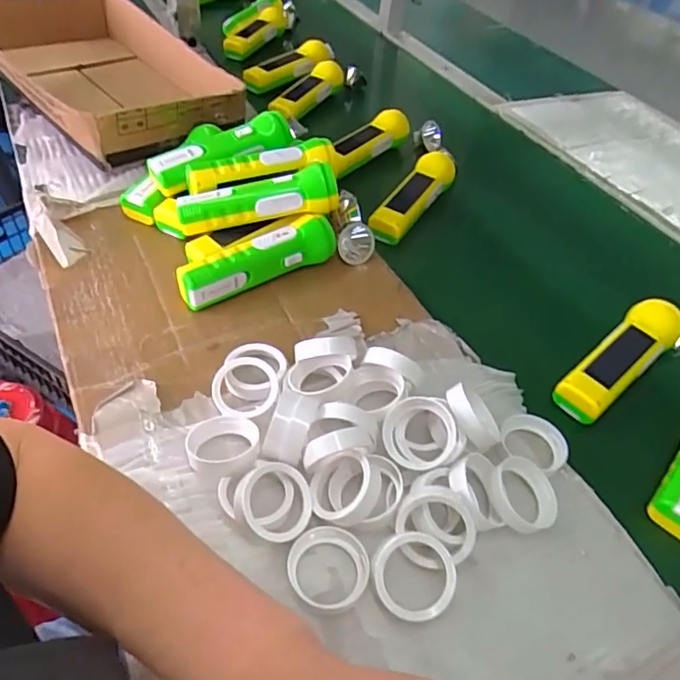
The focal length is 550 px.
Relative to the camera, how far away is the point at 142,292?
1.724 feet

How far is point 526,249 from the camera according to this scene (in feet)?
2.366

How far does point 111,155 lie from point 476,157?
0.485 m

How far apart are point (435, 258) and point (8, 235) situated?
1028 millimetres

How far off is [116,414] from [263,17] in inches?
27.90

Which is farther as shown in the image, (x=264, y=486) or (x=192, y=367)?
(x=192, y=367)

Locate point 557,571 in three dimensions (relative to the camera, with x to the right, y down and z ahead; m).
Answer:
(0.147, 0.157, 0.370)

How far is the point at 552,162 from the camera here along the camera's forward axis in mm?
719

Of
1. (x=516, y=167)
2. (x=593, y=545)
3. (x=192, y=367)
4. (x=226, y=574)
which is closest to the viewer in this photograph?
(x=226, y=574)

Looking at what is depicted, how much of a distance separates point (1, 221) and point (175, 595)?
48.62 inches

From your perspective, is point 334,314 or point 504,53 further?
point 504,53

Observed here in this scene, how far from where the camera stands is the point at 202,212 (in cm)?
52.9

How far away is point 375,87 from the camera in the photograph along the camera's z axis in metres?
0.932

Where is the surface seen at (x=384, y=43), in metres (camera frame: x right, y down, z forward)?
(0.076, -0.503, 0.925)

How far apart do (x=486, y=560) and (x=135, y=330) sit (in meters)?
0.352

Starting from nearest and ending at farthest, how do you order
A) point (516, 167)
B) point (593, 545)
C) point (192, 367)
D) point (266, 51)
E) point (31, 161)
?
point (593, 545)
point (192, 367)
point (31, 161)
point (516, 167)
point (266, 51)

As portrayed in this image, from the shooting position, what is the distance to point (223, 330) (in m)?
0.505

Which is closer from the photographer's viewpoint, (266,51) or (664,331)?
(664,331)

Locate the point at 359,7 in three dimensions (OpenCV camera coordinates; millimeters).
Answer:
(32, -564, 928)

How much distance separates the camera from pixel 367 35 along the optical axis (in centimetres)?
93.0

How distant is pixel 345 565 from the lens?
1.225 feet

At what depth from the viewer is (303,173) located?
0.536m

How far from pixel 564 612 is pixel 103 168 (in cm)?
61.7
